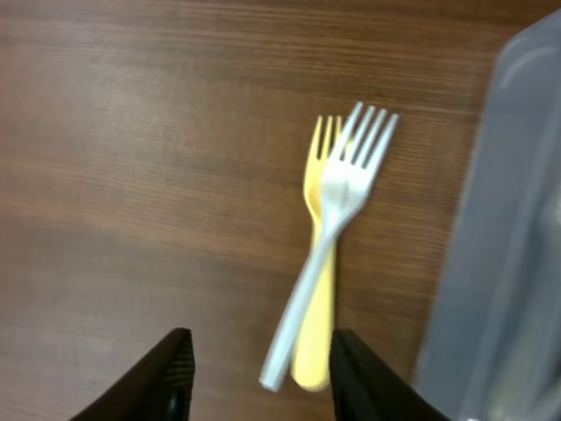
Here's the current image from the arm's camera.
lateral correction for the white utensil handle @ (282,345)	Right.
shift to point the jaws at the yellow fork	Right: 0.028 metres; down: 0.116 metres.
the yellow fork forward separation from the fingertips along the gripper's axis	0.091 metres.
